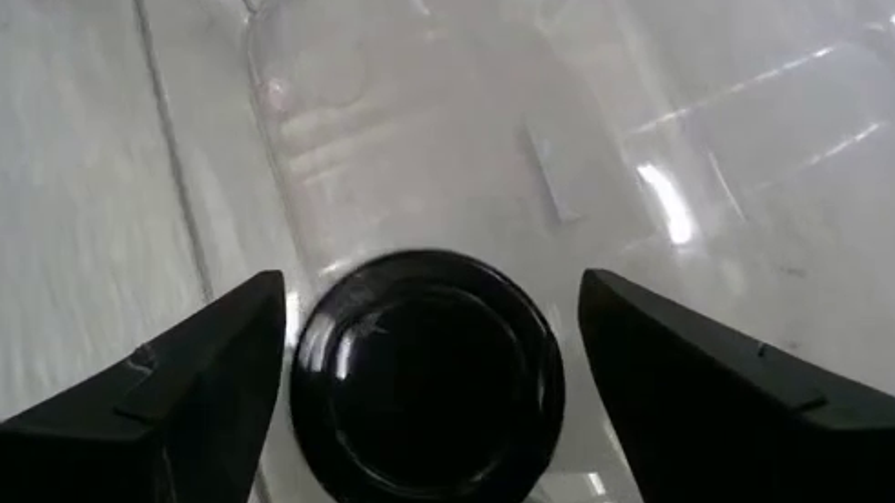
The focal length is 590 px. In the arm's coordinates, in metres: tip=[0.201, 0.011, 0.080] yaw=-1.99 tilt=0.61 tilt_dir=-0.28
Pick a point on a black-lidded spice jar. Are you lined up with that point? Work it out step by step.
Black-lidded spice jar: pixel (429, 387)
Spot straight below the gripper: (448, 303)
Offset right in the picture ≈ -0.003 m
Offset up in the picture ≈ -0.015 m
Picture right, in the arm's axes = (cos(yaw), sin(yaw)) = (cos(-1.99), sin(-1.99)) = (-0.407, -0.913)
Picture up, in the arm's axes = (-sin(yaw), cos(yaw)) = (0.913, -0.407)
Move = offset right × picture right + offset up × picture up = -0.003 × (-0.407, -0.913) + (-0.015) × (0.913, -0.407) = (-0.012, 0.009) m
Target = tip + move = (0.201, 0.011) + (-0.012, 0.009) = (0.189, 0.020) m
Length of the move = √((-0.012)² + 0.009²) = 0.015 m
Lined up (within 0.02 m)? 0.015 < 0.02, so yes
